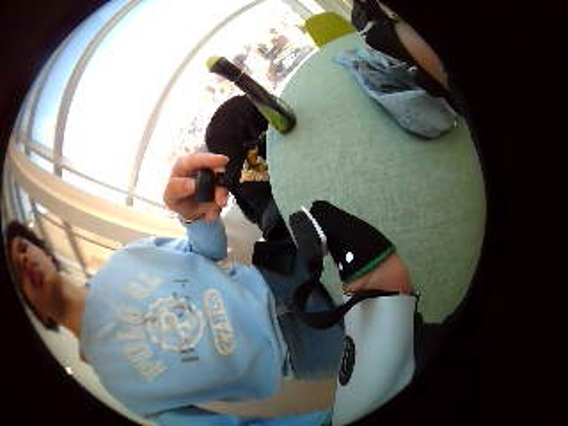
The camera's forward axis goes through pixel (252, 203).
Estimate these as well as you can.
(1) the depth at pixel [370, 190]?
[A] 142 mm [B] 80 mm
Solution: [A]
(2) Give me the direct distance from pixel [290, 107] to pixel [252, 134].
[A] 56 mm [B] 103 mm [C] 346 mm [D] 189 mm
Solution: [C]
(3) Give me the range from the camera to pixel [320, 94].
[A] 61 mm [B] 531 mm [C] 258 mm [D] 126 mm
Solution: [C]
